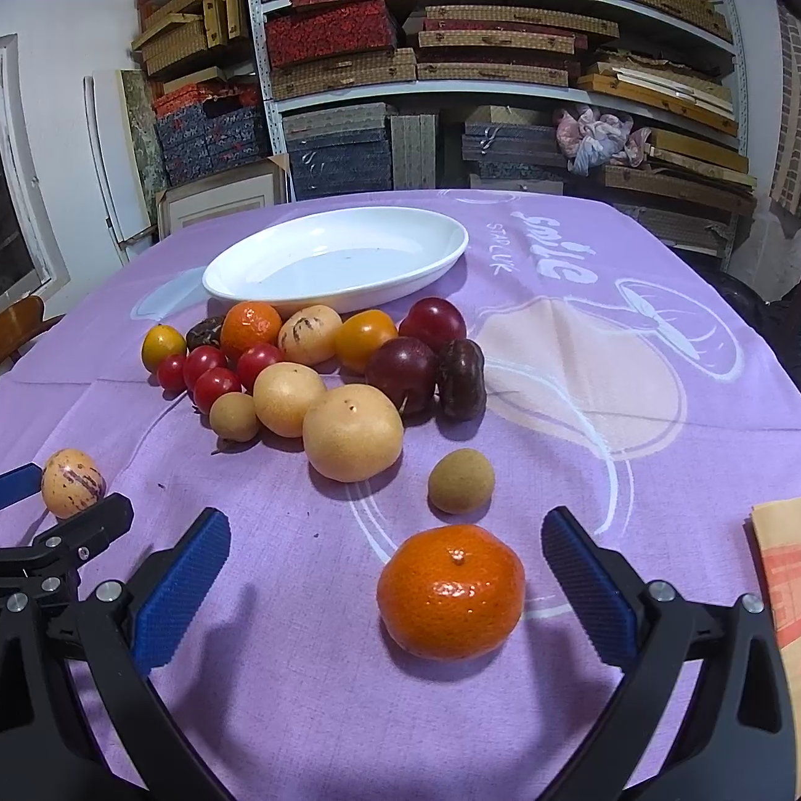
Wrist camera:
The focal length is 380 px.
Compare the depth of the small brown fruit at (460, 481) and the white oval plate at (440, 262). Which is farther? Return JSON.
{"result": "white oval plate"}
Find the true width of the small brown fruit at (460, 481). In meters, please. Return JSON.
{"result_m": 0.028}
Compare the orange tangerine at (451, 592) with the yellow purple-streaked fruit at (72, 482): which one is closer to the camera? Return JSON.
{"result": "orange tangerine"}
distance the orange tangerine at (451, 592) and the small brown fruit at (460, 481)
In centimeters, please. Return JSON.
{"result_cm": 5.9}
